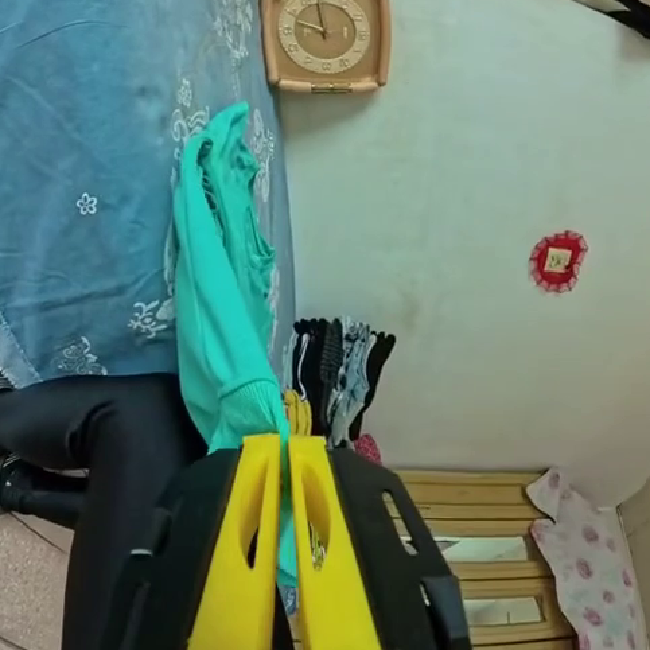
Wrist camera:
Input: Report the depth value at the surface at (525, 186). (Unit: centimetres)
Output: 154.8
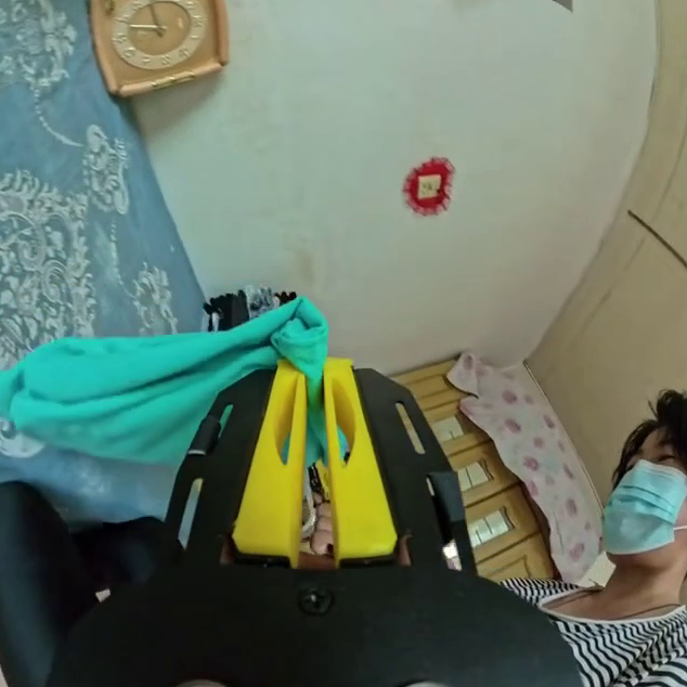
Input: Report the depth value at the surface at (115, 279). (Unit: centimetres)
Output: 63.8
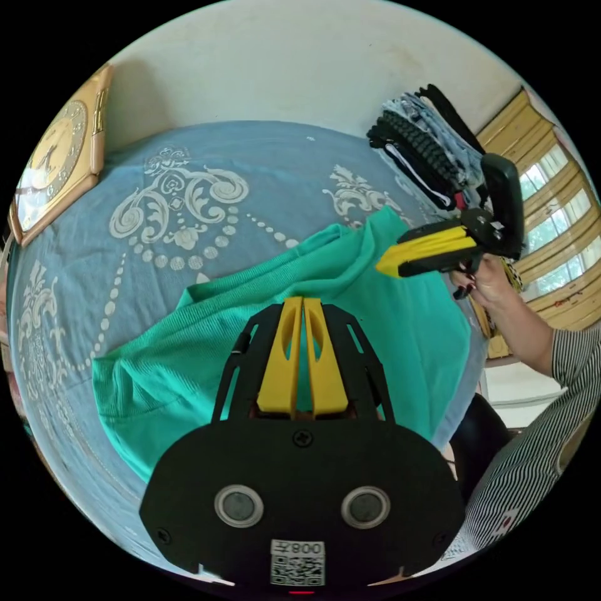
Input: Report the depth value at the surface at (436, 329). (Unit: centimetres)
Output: 34.5
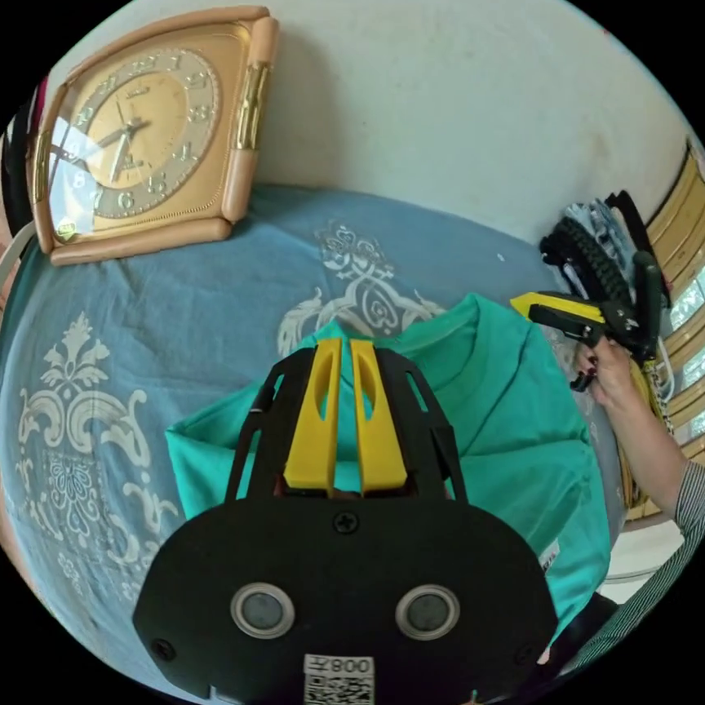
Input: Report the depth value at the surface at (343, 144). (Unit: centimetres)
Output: 36.6
